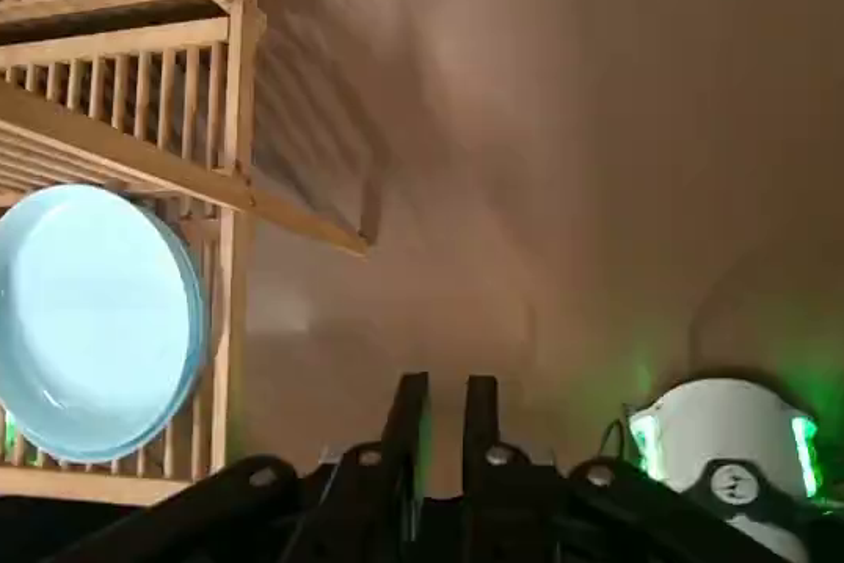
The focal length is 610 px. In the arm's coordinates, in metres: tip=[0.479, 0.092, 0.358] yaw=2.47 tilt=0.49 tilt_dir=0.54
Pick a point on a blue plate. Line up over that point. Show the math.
Blue plate: pixel (93, 308)
Going straight down, the gripper lands at: (560, 10)
Offset right in the picture ≈ -0.316 m
Offset up in the picture ≈ -0.177 m
Picture right, in the arm's axes = (cos(yaw), sin(yaw)) = (cos(2.47), sin(2.47)) = (-0.783, 0.622)
Picture up, in the arm's axes = (-sin(yaw), cos(yaw)) = (-0.622, -0.783)
Move = offset right · picture right + offset up · picture up = -0.316 · (-0.783, 0.622) + (-0.177) · (-0.622, -0.783) = (0.358, -0.058) m
Goal = tip + move = (0.479, 0.092) + (0.358, -0.058) = (0.837, 0.034) m
Length of the move = √(0.358² + (-0.058)²) = 0.363 m
Lined up already (within 0.02 m)? 0.363 ≥ 0.02, so no
